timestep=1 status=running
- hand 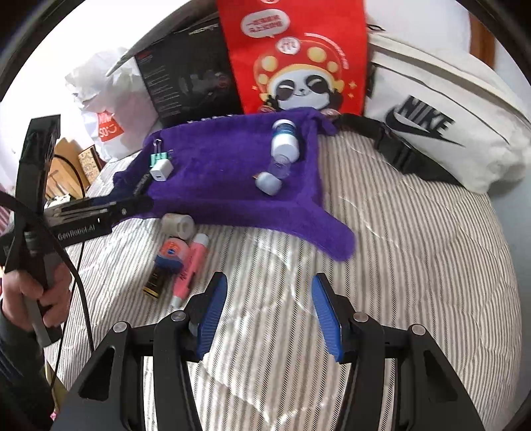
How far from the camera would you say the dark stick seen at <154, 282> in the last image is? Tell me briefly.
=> Looks like 19.9 cm.
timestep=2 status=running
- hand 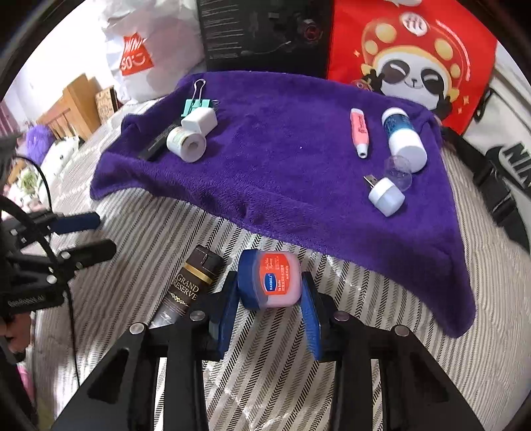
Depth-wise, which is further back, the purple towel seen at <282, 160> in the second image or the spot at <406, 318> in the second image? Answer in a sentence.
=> My answer is the purple towel seen at <282, 160> in the second image.
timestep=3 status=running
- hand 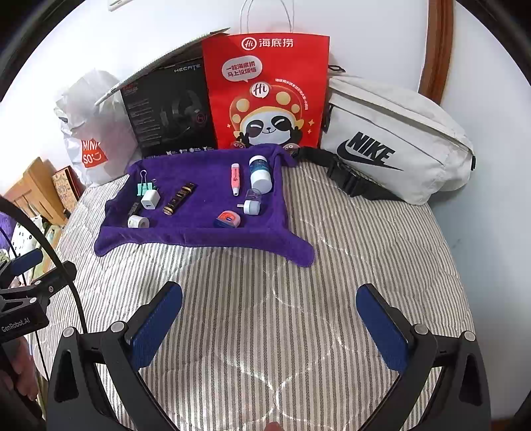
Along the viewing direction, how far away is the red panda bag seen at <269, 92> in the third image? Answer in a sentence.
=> It's 33.1 cm away.
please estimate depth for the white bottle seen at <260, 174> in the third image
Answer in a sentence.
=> It's about 34.2 cm away.
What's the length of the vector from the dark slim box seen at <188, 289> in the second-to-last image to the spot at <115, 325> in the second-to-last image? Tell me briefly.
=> About 7.8 cm.
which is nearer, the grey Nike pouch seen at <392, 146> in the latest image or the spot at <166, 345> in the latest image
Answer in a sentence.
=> The nearer one is the spot at <166, 345> in the latest image.
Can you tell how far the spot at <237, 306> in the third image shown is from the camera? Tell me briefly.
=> Close to 24.7 cm.
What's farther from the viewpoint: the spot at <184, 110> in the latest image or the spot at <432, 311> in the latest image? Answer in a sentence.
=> The spot at <184, 110> in the latest image is farther.
